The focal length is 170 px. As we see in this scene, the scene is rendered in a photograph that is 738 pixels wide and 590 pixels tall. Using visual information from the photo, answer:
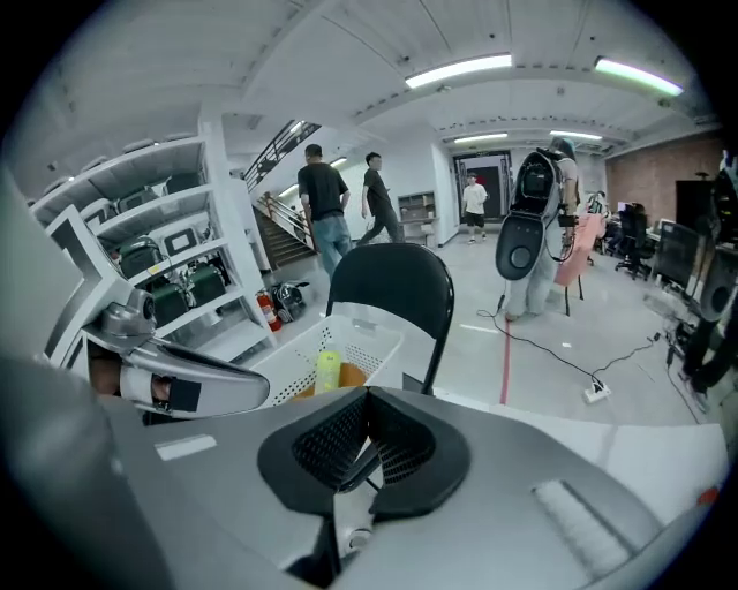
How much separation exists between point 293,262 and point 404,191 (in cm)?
325.2

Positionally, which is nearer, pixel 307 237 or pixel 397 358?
pixel 397 358

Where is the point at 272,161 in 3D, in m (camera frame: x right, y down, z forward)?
(-3.047, -4.397, 4.208)

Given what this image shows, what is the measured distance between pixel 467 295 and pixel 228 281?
2.541 meters

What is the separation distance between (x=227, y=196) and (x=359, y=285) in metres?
1.754

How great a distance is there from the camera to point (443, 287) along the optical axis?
0.338 meters

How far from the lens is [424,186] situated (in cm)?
328.9

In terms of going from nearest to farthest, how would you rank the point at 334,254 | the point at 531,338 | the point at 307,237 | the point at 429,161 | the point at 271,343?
the point at 531,338, the point at 271,343, the point at 334,254, the point at 429,161, the point at 307,237

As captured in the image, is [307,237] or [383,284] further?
[307,237]

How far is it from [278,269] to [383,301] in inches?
167.43

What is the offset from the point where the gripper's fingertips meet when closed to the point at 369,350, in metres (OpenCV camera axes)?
(0.007, 0.081, 0.354)

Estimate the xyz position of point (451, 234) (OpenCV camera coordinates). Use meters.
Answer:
(2.207, -1.805, 4.289)

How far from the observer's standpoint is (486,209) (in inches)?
190.10

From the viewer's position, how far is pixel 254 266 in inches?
62.43

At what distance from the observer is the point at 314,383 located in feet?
1.573

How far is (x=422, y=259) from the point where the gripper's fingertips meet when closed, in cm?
33.4

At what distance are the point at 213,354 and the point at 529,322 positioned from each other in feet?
8.802

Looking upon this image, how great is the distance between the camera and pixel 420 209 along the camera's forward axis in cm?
353.8

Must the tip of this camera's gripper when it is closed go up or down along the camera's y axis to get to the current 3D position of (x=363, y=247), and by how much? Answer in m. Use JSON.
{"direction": "up", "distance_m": 0.218}

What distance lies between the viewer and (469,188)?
10.124ft

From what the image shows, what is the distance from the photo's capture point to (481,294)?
1635mm

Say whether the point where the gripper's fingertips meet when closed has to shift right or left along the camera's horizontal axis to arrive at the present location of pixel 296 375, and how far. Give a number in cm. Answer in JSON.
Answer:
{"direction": "left", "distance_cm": 19.0}

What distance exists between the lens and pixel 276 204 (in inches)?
185.80

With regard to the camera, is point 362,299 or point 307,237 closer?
point 362,299

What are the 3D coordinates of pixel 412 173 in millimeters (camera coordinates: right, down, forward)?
(945, -2838, 3304)

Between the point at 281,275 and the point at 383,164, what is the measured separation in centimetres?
353.0

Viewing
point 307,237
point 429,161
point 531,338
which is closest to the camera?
point 531,338
